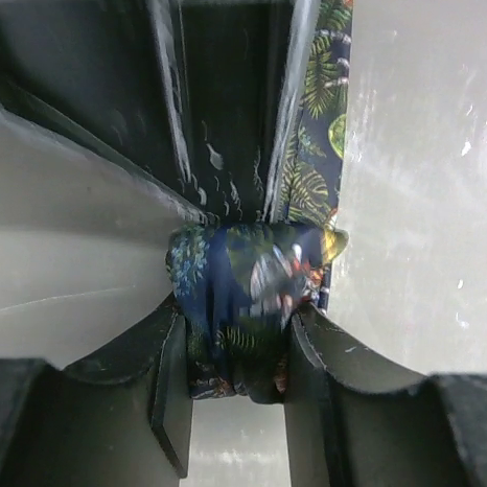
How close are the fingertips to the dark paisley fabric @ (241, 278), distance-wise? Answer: around 0.042 m
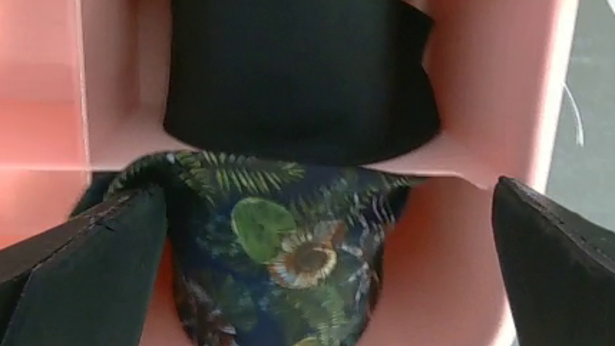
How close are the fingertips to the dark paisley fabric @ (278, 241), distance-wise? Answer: around 0.018 m
